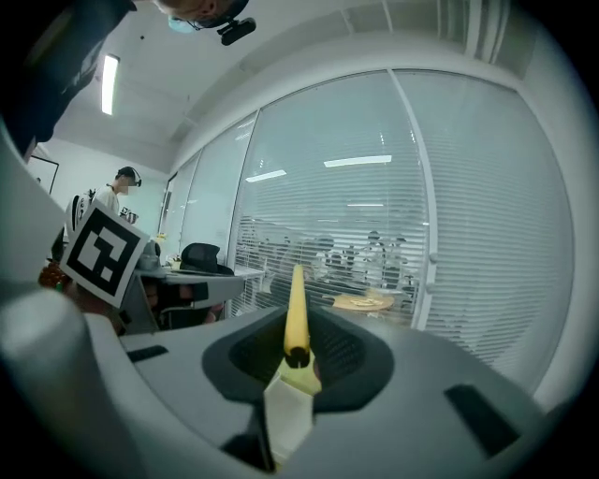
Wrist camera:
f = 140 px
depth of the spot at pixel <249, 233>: 32.2 inches
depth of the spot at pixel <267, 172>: 31.6 inches
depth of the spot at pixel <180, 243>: 54.2 inches
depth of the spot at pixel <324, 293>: 22.8 inches
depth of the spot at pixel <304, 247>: 25.2 inches
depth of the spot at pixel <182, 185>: 65.1 inches
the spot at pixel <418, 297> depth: 15.5 inches
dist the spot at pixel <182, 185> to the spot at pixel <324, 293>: 92.9 inches
